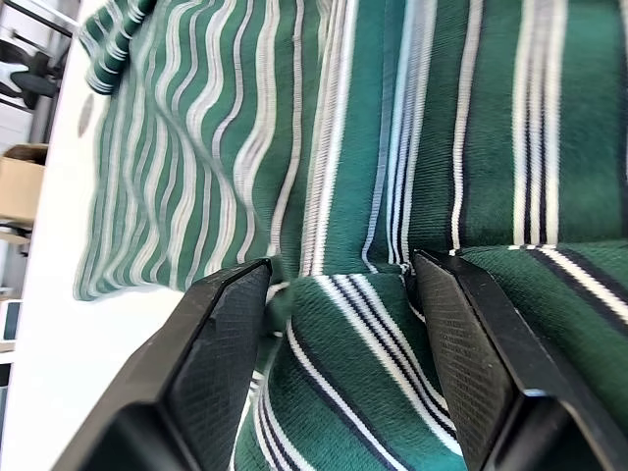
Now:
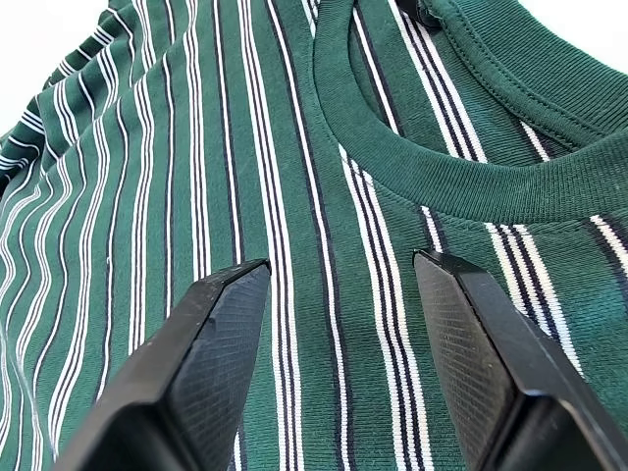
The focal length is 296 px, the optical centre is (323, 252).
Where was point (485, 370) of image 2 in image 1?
on the gripper
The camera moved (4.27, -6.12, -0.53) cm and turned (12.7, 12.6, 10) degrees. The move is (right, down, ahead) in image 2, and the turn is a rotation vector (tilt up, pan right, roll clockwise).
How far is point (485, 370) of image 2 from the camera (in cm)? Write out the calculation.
Same point in image 1: it moves with the camera, so can't triangulate
Depth ≈ 5.7 cm
